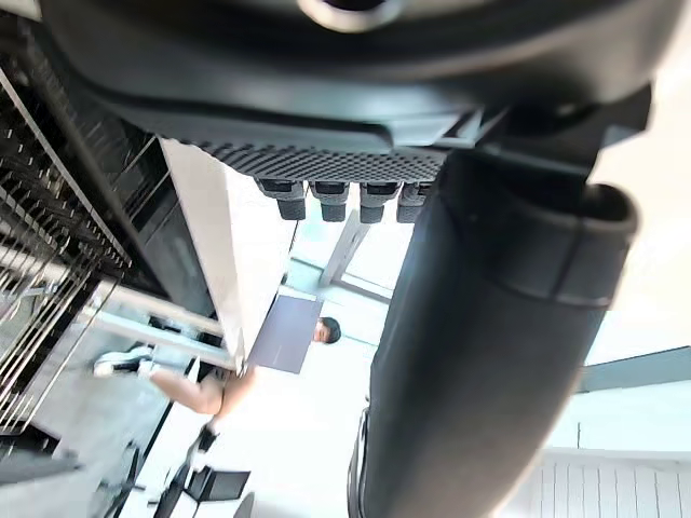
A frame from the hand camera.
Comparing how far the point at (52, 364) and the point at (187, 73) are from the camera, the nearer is the point at (187, 73).
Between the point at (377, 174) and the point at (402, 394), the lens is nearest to the point at (402, 394).
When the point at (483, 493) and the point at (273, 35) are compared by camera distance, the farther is the point at (483, 493).
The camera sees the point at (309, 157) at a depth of 7.8 centimeters.
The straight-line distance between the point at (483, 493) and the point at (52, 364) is 73.4 centimeters.
